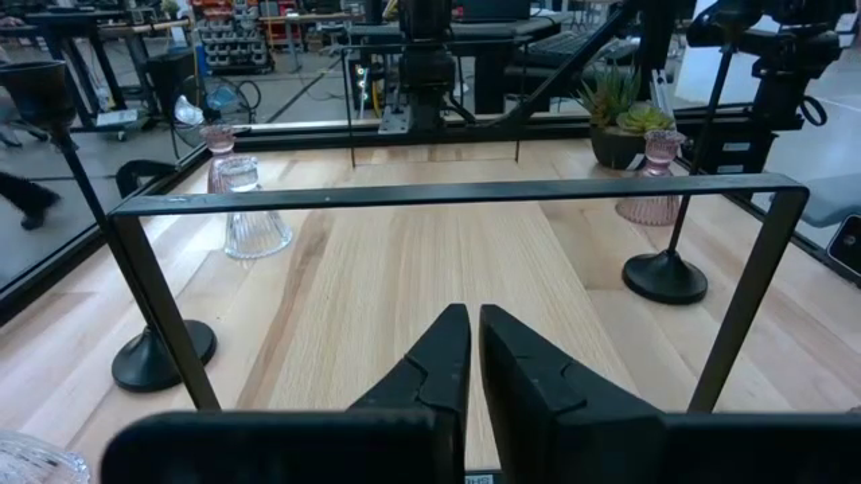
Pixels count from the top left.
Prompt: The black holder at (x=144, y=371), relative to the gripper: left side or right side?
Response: Left, no doubt.

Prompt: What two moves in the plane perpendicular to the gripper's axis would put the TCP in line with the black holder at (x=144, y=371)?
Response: Move the gripper 7.7 inches to the left and 4.5 inches down.

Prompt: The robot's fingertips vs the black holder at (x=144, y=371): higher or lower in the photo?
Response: In the photo, the robot's fingertips appear higher than the black holder at (x=144, y=371).

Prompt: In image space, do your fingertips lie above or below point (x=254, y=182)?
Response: The fingertips appear below point (x=254, y=182) in the photo.

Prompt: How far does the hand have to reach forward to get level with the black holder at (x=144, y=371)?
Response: 5.2 inches in the pointing direction.

